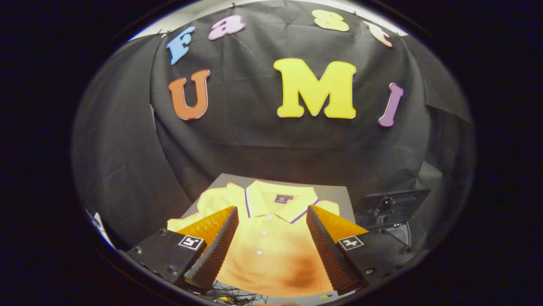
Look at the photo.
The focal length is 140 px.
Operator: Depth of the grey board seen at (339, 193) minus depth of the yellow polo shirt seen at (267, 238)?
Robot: 11.0 cm
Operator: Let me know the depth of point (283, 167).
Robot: 71.8 cm
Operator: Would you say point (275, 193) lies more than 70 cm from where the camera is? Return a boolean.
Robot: False
